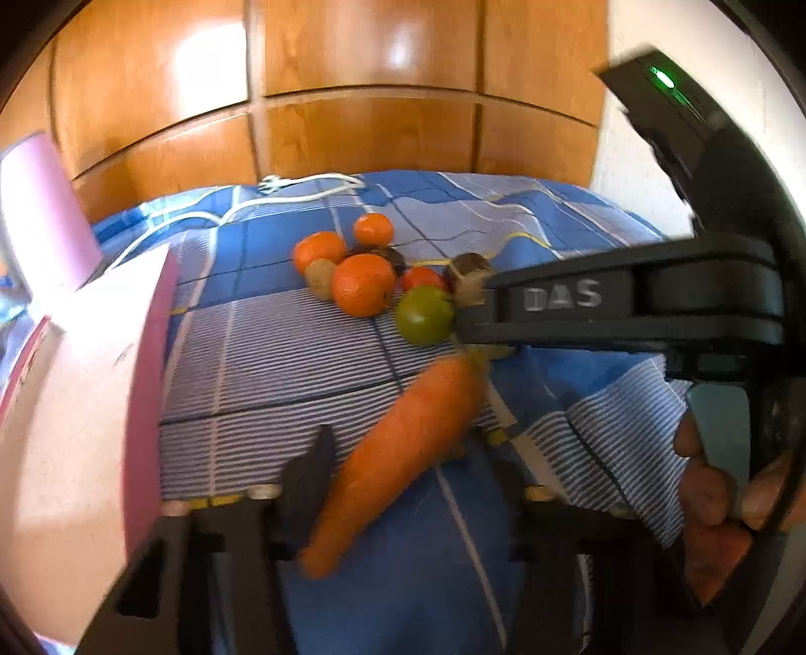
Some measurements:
Operator: Identify the one closer to the camera: the red tomato or the carrot at pixel column 434, row 412.
Robot: carrot
Operator: In this image, is the large orange at pixel column 362, row 285 narrower than 0.02 metres? Yes or no?
Robot: No.
Operator: How far away from the viewer does the large orange at pixel column 362, row 285 sit, in metres? No need to be exact. Number only.
Robot: 0.18
